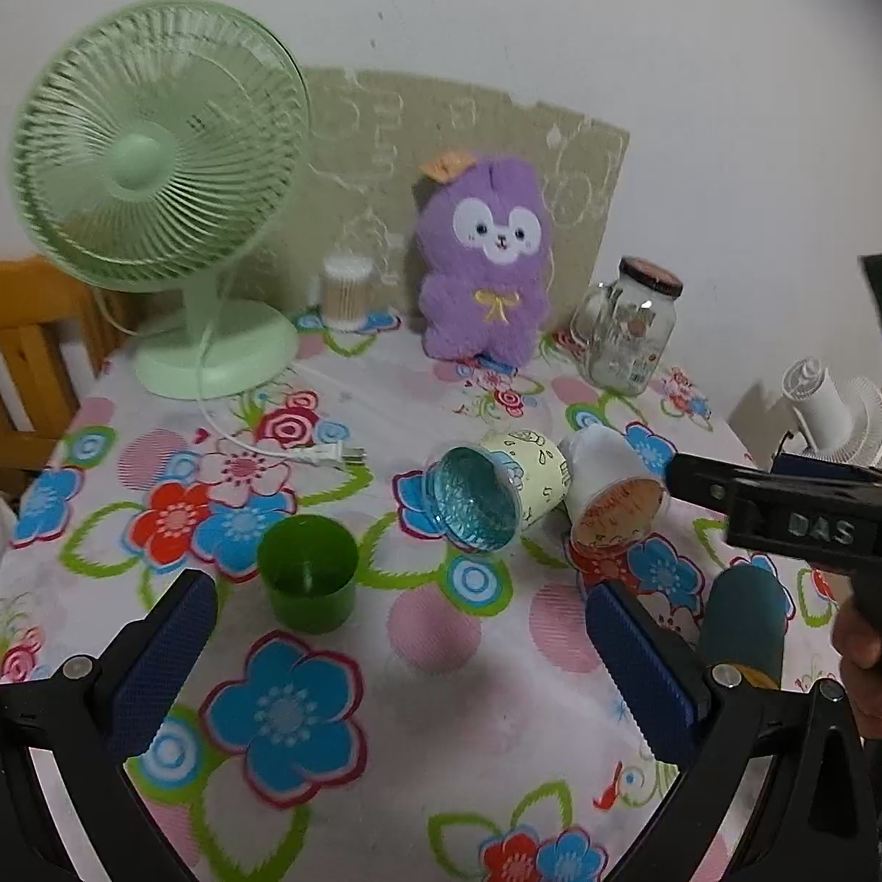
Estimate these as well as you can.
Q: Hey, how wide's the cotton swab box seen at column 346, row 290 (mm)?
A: Probably around 54mm.
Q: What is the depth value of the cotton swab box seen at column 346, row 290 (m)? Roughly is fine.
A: Roughly 0.44m.
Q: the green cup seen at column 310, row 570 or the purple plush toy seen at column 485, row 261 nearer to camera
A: The green cup is nearer.
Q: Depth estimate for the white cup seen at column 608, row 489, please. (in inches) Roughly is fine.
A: The depth is 10in.
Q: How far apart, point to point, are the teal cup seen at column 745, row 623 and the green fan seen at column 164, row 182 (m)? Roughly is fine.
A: My estimate is 0.44m.
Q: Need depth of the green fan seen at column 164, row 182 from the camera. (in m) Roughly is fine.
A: Depth: 0.21m.
